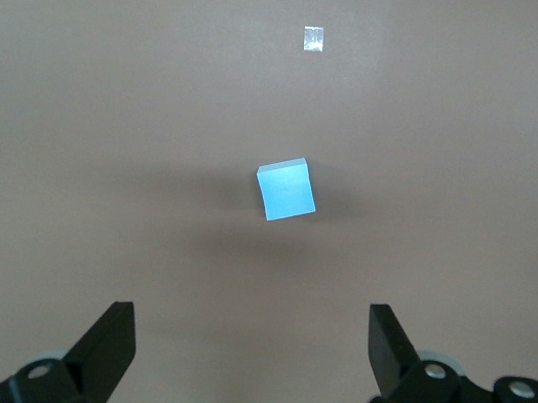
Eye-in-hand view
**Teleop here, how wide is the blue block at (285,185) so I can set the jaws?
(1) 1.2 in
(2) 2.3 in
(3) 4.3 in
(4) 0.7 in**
2

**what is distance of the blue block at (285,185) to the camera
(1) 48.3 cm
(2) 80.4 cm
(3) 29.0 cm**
1

